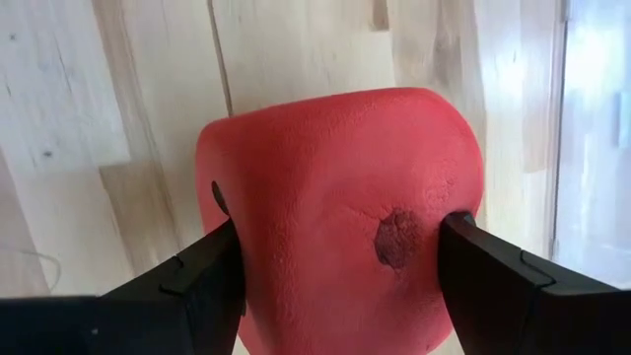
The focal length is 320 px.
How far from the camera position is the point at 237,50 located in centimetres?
14.3

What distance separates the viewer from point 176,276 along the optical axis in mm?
64

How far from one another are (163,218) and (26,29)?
90mm

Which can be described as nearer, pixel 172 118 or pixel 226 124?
pixel 226 124

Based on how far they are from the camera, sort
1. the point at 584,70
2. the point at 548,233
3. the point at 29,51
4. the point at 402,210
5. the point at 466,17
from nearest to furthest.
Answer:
the point at 402,210
the point at 29,51
the point at 466,17
the point at 584,70
the point at 548,233

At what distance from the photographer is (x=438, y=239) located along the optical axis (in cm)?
9.2

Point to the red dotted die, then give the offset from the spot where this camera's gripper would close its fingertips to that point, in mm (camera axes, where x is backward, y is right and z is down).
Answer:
[339, 169], offset (29, -4, -20)

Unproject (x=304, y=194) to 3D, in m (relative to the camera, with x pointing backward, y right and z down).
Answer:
(-0.076, -0.002, 0.005)

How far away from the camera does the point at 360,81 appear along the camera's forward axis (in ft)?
0.53

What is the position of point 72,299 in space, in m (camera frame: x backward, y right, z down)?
(-0.035, -0.027, 0.014)

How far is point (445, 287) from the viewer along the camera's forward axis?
9.0 cm

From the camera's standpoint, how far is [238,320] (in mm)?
87

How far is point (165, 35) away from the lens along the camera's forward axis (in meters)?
0.13

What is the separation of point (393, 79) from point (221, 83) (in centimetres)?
8.7

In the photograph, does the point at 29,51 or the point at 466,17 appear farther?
the point at 466,17

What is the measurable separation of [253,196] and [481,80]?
0.534ft

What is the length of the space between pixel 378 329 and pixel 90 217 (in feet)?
0.43

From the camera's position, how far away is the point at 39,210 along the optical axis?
5.32 inches
